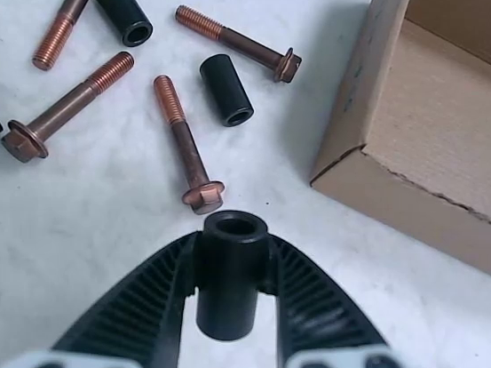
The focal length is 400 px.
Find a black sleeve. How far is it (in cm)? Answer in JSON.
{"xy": [230, 290], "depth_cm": 12.0}
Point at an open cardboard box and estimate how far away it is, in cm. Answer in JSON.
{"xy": [357, 139], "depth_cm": 16.9}
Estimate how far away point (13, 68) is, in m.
0.193
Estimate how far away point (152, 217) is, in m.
0.186
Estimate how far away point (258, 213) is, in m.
0.200
